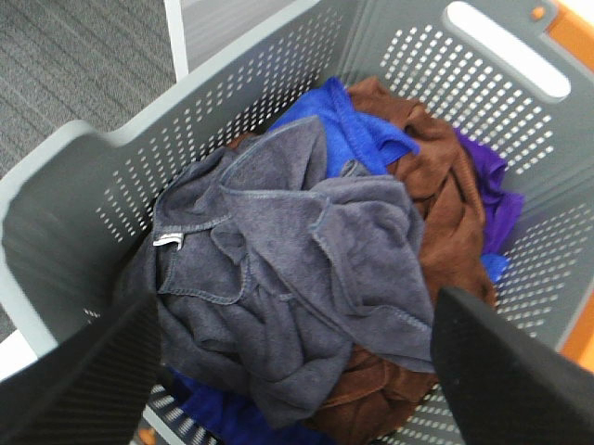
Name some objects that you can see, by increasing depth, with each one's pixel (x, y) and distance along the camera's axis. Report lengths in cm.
1. gray plastic laundry basket: [71, 212]; 26.1 cm
2. brown cloth: [374, 396]; 31.7 cm
3. blue cloth: [232, 417]; 31.8 cm
4. dark gray cloth: [267, 271]; 33.0 cm
5. blue cloth: [495, 265]; 38.6 cm
6. blue cloth: [373, 141]; 39.5 cm
7. purple cloth: [502, 208]; 43.4 cm

